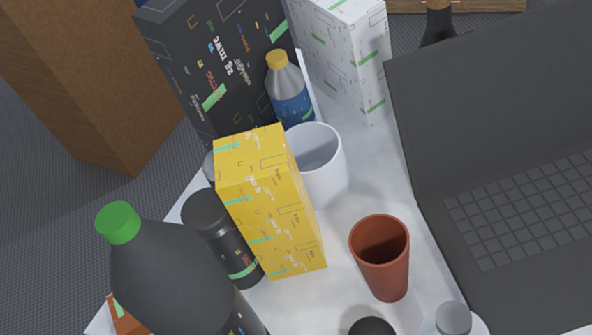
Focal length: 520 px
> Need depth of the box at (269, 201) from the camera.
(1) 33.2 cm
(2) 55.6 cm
2
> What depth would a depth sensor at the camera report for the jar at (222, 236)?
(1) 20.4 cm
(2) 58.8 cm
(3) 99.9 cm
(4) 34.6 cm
2
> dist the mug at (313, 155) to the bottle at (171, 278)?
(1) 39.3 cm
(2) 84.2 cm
1
